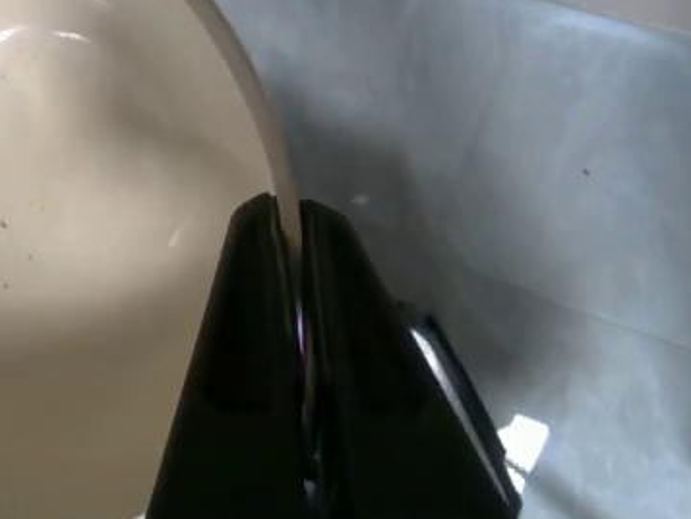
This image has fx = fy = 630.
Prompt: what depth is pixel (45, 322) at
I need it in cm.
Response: 17.0

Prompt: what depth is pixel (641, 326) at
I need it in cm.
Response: 68.1

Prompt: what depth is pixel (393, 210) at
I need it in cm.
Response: 67.9

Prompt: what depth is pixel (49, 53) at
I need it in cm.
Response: 15.4

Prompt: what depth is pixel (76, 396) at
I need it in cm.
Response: 16.2

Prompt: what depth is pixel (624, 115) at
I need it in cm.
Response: 64.0

